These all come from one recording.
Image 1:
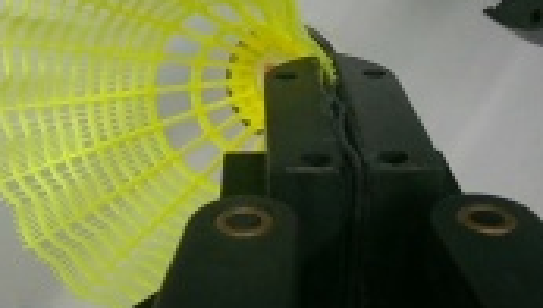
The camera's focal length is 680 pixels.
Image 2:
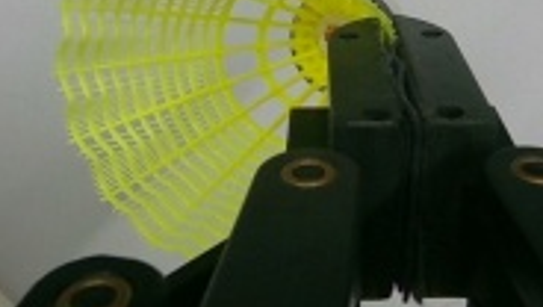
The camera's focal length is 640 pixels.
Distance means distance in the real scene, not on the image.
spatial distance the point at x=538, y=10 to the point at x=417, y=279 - 8 inches
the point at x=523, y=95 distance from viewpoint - 10 inches
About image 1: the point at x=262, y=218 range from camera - 3 inches
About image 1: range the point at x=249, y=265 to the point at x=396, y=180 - 1 inch
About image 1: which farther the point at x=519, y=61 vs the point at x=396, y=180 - the point at x=519, y=61
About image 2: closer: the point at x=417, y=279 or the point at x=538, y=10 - the point at x=417, y=279
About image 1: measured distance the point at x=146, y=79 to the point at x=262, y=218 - 4 inches
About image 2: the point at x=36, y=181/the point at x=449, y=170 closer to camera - the point at x=449, y=170
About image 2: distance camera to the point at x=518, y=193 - 3 inches
